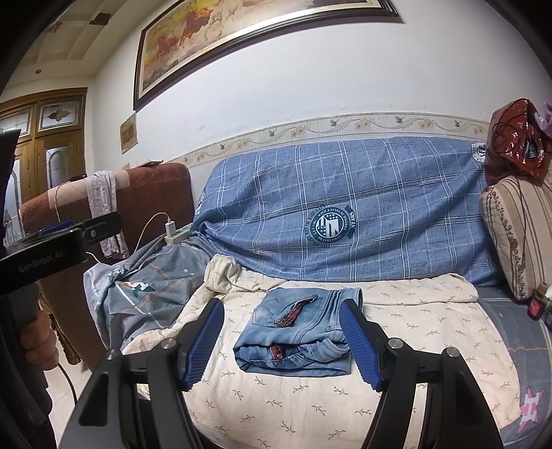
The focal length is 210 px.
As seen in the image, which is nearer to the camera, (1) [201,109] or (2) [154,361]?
(2) [154,361]

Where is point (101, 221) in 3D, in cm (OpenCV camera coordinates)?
(-13.2, -1.6, 11.4)

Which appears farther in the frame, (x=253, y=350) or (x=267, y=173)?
(x=267, y=173)

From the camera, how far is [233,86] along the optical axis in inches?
35.16

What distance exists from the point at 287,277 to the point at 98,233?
0.578 metres

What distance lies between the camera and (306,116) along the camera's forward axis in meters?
0.836

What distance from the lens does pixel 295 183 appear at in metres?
0.681

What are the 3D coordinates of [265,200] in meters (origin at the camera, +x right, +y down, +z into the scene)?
(-0.054, -0.151, 0.729)

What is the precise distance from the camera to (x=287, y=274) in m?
0.663

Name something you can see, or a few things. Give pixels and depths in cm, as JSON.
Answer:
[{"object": "cream sheet", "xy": [414, 321], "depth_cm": 36.2}, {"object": "jeans", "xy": [297, 333], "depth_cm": 32.4}]

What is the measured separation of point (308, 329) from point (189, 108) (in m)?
1.347

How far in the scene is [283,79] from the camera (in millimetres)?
802

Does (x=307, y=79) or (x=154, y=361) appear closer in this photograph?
(x=154, y=361)

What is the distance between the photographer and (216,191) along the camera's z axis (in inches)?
30.83

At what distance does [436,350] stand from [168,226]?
2.974ft

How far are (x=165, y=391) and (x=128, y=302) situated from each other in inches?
21.47

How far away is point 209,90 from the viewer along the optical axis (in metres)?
0.943

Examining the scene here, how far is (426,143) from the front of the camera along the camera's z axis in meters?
0.518
